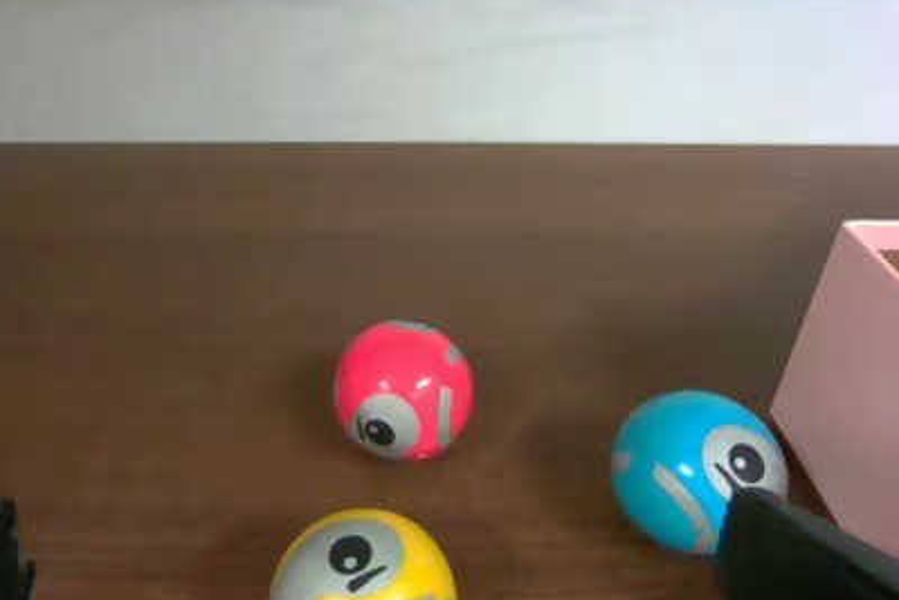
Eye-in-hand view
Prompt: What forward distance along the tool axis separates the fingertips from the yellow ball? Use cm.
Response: ~7.2 cm.

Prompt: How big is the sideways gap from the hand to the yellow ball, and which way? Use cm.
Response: Left by 0.4 cm.

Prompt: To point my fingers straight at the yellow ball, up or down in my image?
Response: Down.

